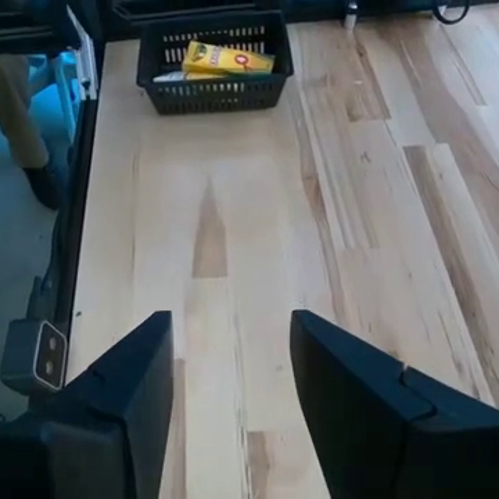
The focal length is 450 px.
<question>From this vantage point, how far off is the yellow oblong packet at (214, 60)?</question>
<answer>approx. 19.3 inches</answer>
